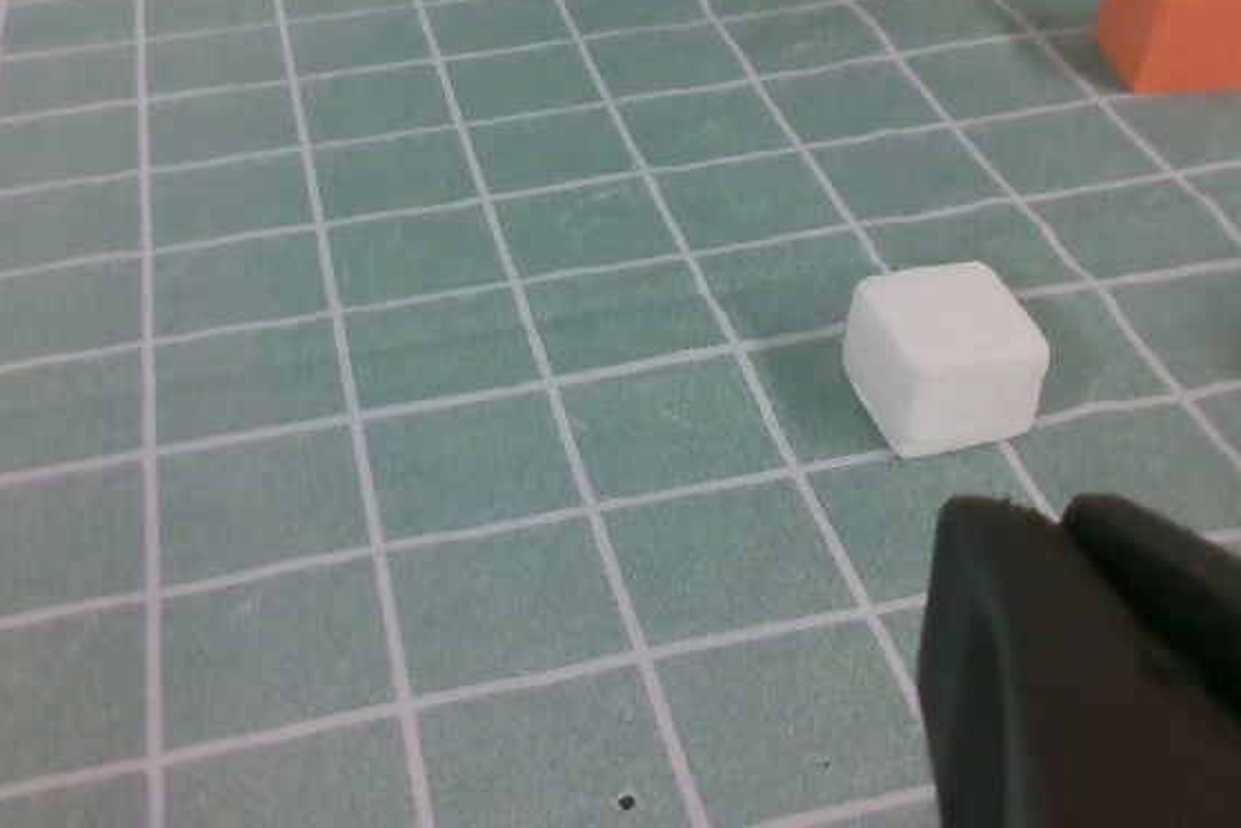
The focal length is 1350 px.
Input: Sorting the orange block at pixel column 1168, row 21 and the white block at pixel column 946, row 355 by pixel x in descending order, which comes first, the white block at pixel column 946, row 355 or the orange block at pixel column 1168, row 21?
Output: the orange block
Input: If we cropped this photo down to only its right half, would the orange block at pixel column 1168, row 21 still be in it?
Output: yes
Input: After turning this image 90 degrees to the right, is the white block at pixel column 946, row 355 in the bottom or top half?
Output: bottom
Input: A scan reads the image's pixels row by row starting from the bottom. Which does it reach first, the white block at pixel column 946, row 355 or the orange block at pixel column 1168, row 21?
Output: the white block
